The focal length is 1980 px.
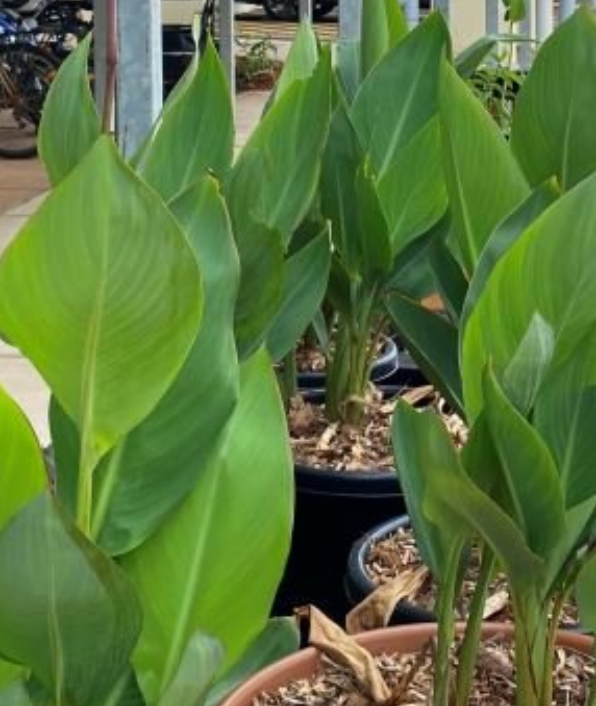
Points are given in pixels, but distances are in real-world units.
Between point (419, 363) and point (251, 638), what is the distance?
0.69 metres

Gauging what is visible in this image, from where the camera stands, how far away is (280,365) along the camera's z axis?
10.9 feet

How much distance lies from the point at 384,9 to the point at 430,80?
0.50 meters

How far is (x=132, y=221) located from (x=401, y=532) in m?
1.27

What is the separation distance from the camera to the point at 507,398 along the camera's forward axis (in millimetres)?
1786

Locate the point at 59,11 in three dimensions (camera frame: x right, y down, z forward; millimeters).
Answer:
(-1438, -2061, 11840)

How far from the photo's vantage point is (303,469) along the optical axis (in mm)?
3030

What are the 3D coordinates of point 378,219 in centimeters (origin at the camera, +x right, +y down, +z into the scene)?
(12, -21, 306)

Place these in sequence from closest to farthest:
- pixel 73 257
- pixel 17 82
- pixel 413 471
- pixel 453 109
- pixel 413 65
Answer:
pixel 73 257 → pixel 413 471 → pixel 453 109 → pixel 413 65 → pixel 17 82

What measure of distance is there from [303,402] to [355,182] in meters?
0.48

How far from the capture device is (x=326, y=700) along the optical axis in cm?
203

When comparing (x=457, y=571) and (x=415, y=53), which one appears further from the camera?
(x=415, y=53)

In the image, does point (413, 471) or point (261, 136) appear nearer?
point (413, 471)

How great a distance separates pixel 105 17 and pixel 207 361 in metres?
0.54

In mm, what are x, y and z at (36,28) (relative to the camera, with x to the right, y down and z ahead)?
(-1546, -1922, 11607)

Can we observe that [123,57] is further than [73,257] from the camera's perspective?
Yes

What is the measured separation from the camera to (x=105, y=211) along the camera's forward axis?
5.27 feet

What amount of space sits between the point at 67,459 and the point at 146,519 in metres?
0.10

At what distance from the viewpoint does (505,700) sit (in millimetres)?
2071

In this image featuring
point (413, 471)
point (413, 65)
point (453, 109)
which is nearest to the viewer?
point (413, 471)

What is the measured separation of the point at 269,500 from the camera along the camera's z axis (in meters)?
1.85

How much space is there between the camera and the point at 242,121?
13.1m

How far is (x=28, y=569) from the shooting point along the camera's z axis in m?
1.60
